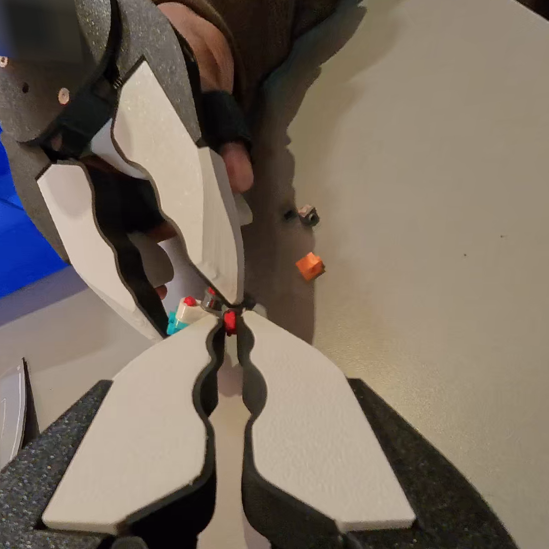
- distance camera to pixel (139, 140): 149 mm
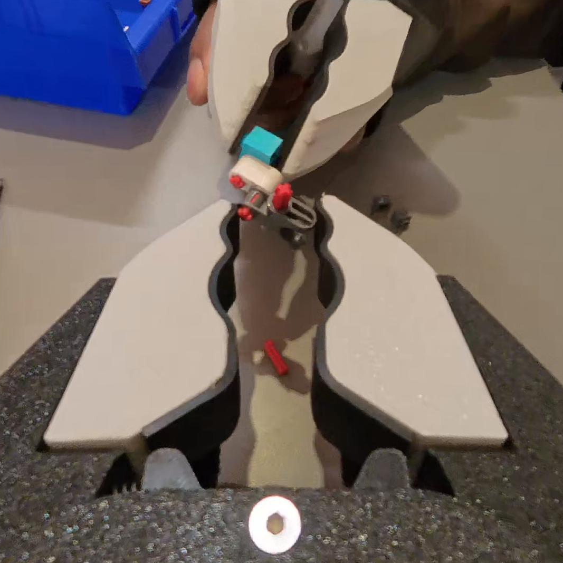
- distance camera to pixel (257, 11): 131 mm
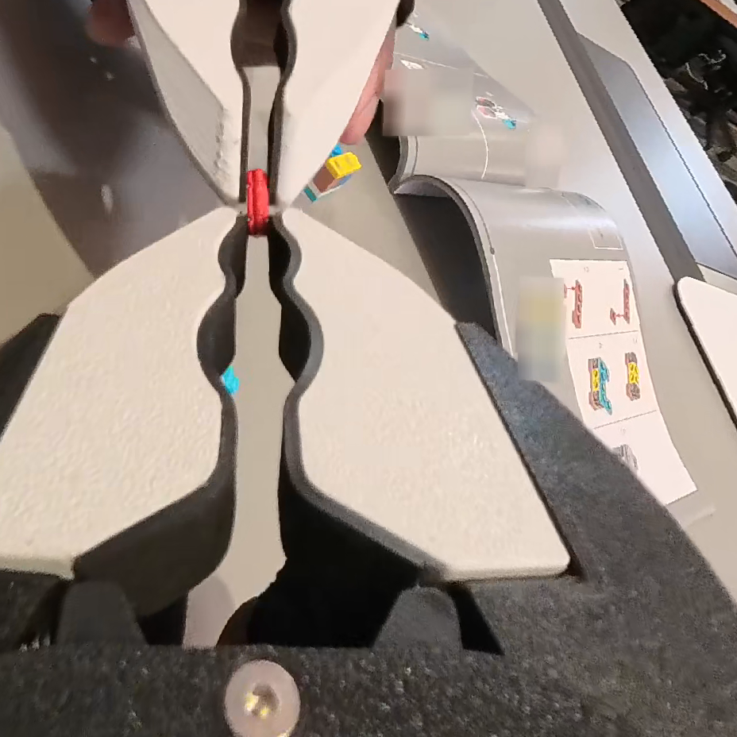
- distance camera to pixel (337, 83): 136 mm
